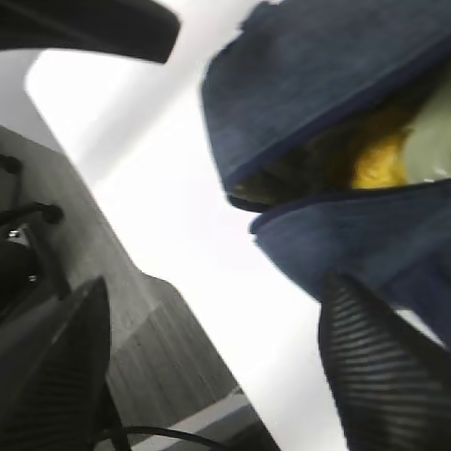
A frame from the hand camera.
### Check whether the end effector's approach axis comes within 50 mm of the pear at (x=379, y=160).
no

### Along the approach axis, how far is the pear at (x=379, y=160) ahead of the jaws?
Around 6.3 in to go.

